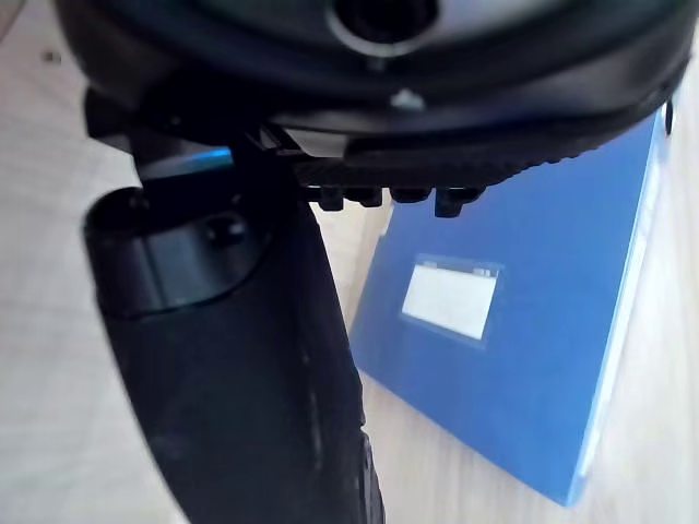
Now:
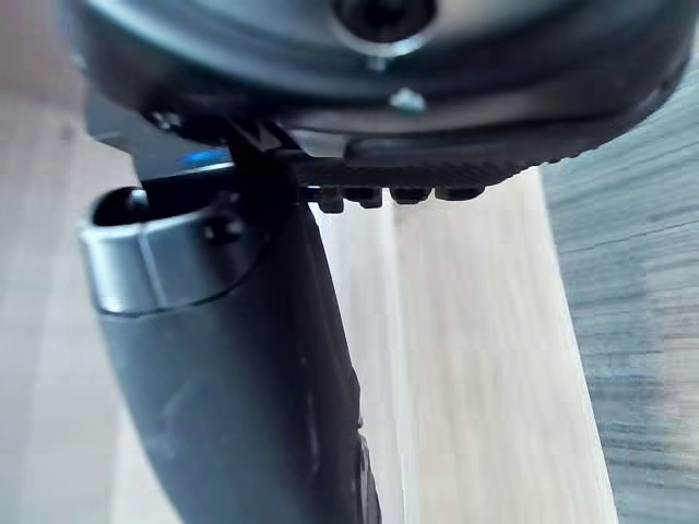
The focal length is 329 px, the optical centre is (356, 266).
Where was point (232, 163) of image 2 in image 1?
on the gripper
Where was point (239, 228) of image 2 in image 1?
on the gripper
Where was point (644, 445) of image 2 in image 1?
out of view
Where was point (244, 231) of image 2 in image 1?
on the gripper
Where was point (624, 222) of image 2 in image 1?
out of view
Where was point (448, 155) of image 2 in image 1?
on the gripper
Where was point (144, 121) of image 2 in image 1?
on the gripper
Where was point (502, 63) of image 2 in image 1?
on the gripper
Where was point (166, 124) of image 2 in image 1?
on the gripper
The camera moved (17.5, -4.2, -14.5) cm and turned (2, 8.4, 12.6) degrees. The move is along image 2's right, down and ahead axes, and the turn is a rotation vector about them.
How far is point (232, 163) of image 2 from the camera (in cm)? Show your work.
In image 1: it moves with the camera, so can't triangulate
Estimated depth ~ 5.0 cm
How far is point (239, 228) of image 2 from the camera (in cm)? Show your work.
In image 1: it moves with the camera, so can't triangulate
Estimated depth ~ 4.5 cm
